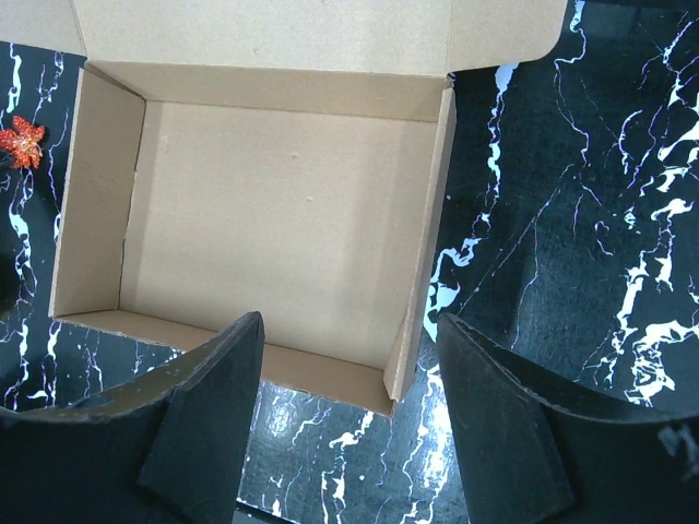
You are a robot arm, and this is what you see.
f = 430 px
What distance is the lid located at (401, 37) from the camera at? Round it. Roughly 23 centimetres
Please say if the paper box located at (263, 142) is on the left or right of the tool. Left
The gripper must shift which way to line up with the lid located at (401, 37), left or right? Right
Given the gripper's current pointing direction, how far ahead of the fingertips is the paper box located at (263, 142)? Round it. Roughly 20 centimetres
